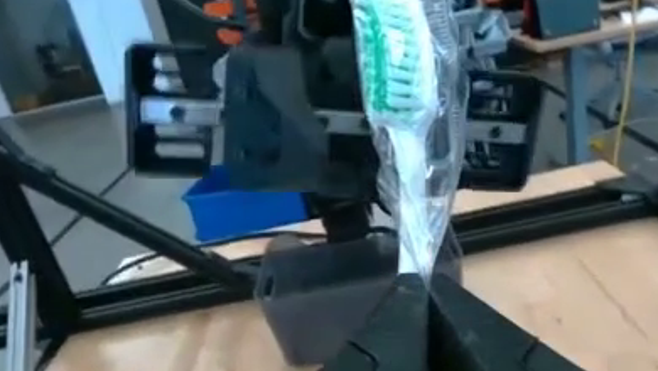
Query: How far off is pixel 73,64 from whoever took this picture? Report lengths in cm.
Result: Approximately 514.7 cm
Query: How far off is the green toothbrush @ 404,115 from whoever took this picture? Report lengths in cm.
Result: Approximately 11.3 cm
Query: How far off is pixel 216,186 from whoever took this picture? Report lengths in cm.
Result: Approximately 242.0 cm
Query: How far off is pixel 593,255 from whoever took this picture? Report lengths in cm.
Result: Approximately 57.2 cm
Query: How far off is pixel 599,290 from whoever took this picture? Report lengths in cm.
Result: Approximately 51.4 cm
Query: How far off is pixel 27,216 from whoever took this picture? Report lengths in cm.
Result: Approximately 62.8 cm
